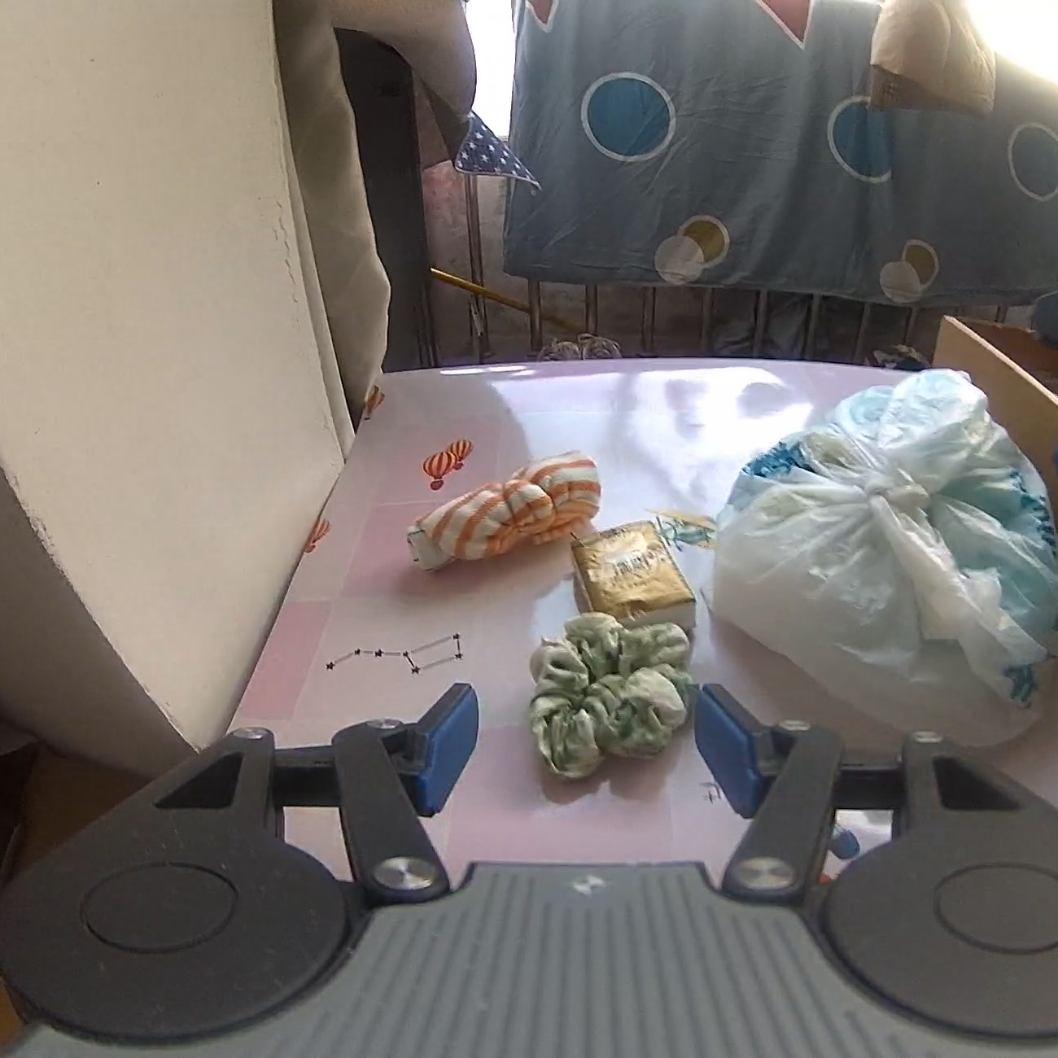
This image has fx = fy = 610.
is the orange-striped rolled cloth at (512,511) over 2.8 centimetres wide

Yes

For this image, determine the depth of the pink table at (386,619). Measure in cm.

35.4 centimetres

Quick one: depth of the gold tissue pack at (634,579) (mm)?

335 millimetres

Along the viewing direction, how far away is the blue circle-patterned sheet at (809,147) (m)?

1.109 metres

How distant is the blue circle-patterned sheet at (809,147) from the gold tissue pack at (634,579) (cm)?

133.0 centimetres

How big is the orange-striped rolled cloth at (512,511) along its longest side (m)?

0.130 metres

